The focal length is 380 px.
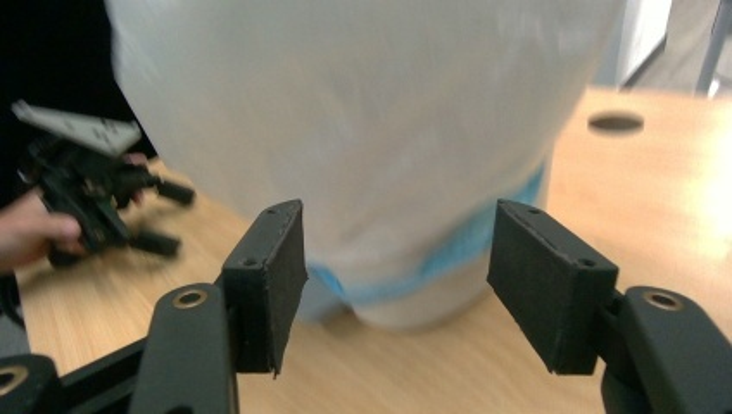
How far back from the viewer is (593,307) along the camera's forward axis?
0.070m

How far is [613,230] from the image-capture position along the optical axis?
27.0 centimetres

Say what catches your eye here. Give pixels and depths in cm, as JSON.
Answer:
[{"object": "bagged bin", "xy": [363, 130], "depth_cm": 13.6}]

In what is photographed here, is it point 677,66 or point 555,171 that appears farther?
point 677,66

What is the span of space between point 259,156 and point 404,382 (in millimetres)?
153

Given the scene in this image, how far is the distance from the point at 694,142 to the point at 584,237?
0.165 m

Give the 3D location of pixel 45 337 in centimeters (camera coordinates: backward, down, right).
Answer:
(-31.9, 11.2, -27.3)

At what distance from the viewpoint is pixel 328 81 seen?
123 mm

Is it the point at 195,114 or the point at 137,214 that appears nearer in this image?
the point at 195,114

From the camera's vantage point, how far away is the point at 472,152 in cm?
14.4

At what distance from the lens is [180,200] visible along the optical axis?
0.436m

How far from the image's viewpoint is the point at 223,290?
0.069 m

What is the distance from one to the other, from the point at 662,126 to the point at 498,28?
0.349 metres

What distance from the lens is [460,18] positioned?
11.2 centimetres

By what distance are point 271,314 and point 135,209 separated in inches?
18.97

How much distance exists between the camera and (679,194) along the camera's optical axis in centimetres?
28.4

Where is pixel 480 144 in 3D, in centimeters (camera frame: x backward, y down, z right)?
(-14.2, -2.4, 4.4)
